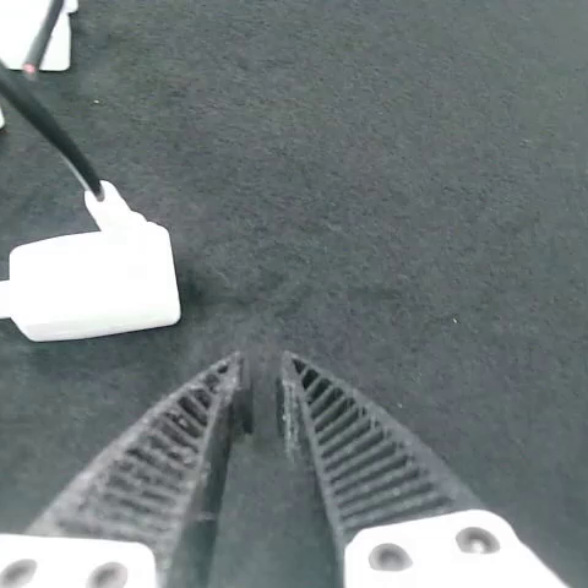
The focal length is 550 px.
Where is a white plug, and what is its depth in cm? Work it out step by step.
Position in the image: (105, 281)
Endpoints: (8, 273), (171, 248)
Span in the image = √((171 - 8)² + (273 - 248)²) = 165 px
Actual span ≈ 4.7 cm
Depth = focal length · actual span / span in the image = 550 · 4.7 / 165 = 15.7 cm
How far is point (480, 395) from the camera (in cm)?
19.7
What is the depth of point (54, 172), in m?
0.207
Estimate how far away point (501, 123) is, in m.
0.264
